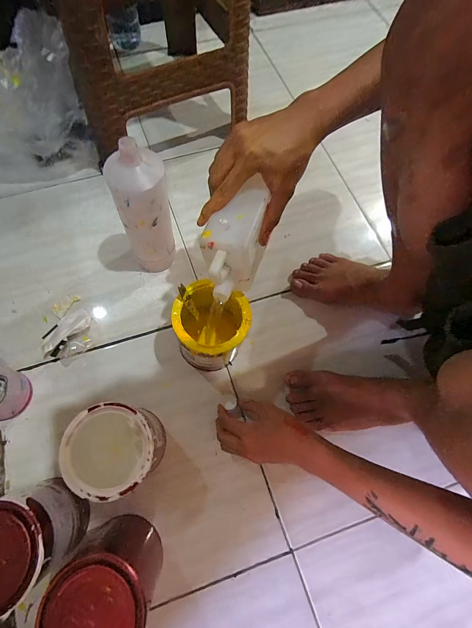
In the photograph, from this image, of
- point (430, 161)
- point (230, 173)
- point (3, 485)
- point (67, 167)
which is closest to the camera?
point (430, 161)

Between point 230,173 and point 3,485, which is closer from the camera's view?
point 230,173

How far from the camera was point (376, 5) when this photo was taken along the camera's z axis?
93.9 centimetres

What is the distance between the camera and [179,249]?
22.80 inches

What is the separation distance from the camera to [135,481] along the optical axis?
0.302 meters

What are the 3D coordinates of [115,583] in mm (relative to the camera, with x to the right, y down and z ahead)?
(-127, 283, 259)

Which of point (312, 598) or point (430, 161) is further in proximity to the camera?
point (312, 598)

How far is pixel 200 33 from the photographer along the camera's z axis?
2.677 ft

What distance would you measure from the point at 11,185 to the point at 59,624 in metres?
0.765

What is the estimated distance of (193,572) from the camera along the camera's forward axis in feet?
1.245

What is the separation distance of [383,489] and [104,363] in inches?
17.53

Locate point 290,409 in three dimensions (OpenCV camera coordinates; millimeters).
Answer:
(84, 162, 464)

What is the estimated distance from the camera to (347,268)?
1.829ft

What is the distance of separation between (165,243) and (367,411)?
42.7cm

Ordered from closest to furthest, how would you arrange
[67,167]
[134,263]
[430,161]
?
[430,161] < [134,263] < [67,167]

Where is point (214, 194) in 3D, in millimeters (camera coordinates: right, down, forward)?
(-29, -135, 332)

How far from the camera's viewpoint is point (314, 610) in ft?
1.253

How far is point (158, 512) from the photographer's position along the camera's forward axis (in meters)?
0.400

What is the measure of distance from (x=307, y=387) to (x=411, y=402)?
0.141 metres

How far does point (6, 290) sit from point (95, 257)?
0.178 metres

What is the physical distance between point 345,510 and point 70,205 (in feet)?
2.523

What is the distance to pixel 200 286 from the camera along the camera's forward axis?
1.329 ft
